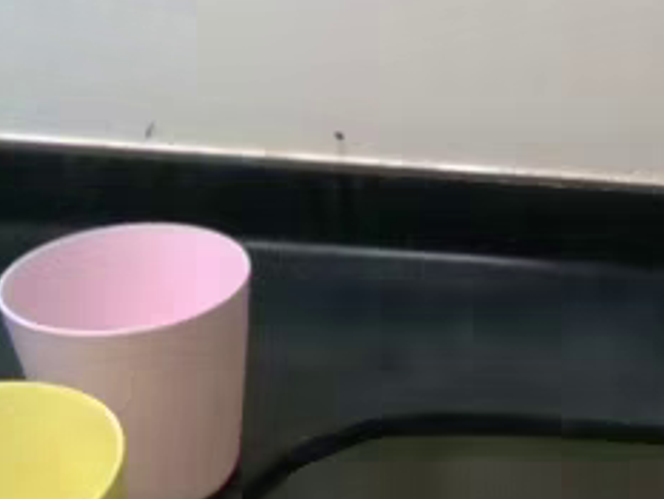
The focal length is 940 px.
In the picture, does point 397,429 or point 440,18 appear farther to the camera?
point 440,18

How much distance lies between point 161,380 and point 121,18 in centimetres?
24.7

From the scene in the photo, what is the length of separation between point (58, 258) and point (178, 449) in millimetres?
76

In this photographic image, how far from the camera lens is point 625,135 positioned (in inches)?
18.29

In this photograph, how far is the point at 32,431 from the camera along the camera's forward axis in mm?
276

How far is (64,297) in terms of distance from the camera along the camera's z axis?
0.342 metres

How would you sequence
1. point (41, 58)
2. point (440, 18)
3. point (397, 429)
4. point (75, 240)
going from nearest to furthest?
point (75, 240) < point (397, 429) < point (440, 18) < point (41, 58)

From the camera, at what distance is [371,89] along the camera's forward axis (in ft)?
1.586

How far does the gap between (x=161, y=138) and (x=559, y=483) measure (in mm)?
276

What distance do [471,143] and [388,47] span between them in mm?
64

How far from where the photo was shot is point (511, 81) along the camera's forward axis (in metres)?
0.466

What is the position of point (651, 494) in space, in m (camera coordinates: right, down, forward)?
(0.132, 0.103, 0.371)

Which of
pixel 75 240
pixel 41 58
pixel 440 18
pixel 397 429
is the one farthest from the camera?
pixel 41 58

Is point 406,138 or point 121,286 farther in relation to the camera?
point 406,138

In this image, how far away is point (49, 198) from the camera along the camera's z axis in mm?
531

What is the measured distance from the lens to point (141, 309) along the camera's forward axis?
0.357 meters

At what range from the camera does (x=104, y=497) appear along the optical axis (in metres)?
0.231

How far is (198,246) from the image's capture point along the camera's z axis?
35.0cm

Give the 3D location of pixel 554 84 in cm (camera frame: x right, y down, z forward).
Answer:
(11.2, -8.4, 46.1)

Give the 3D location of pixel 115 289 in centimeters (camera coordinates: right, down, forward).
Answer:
(-7.2, 1.4, 35.3)

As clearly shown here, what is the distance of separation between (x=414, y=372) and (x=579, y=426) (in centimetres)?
7.7

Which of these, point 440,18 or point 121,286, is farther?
point 440,18

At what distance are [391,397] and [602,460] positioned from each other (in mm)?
91
